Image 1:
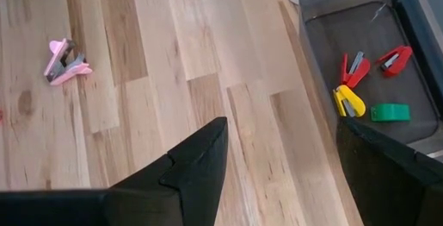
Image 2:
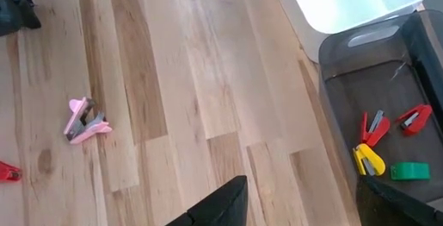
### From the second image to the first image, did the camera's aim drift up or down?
Down.

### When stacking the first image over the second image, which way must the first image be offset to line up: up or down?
Down.

